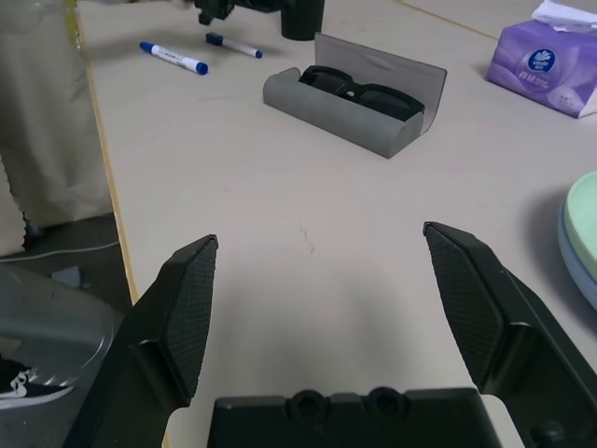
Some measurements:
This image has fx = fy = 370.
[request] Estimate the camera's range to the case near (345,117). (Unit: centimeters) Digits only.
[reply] 33.3
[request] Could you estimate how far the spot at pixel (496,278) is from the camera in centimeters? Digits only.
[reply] 9.1
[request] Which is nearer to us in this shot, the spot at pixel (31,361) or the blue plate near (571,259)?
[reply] blue plate near (571,259)
